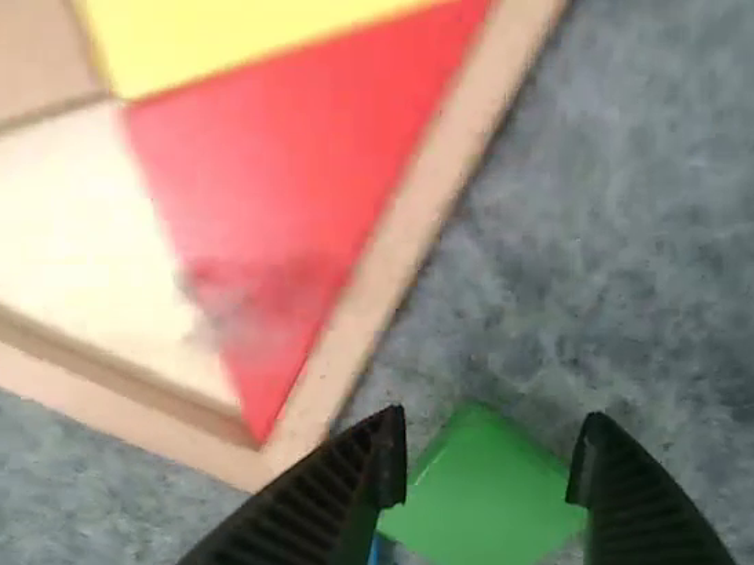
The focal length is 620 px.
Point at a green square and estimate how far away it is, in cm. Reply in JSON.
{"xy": [487, 510], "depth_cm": 13.6}
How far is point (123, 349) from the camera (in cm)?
13.0
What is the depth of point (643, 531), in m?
0.092
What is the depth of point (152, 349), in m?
0.130
